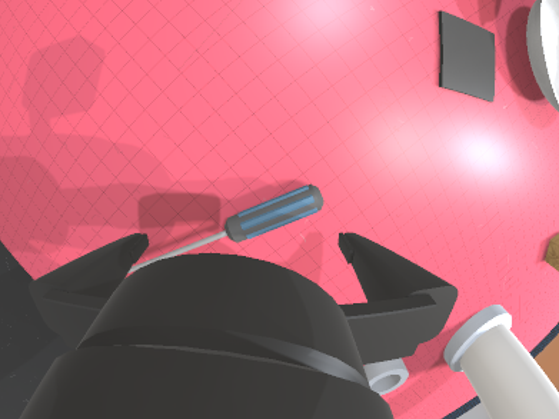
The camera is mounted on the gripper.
Prompt: Tell me if the tile at (x=466, y=57) is further right than the fingers.
Response: Yes.

Prompt: how far in front of the tool tip is the screwdriver at (x=259, y=219), along the approach
(in centimeters)
Response: 1.5

Prompt: Does the roll of tape at (x=386, y=369) lie left or right of the jaws?
Response: right

Prompt: How far to go forward till I'm level with the roll of tape at (x=386, y=369) (centimeters)?
Response: 1.8

Prompt: Which way is the point at (x=378, y=213) from the gripper, left or right?
Response: right

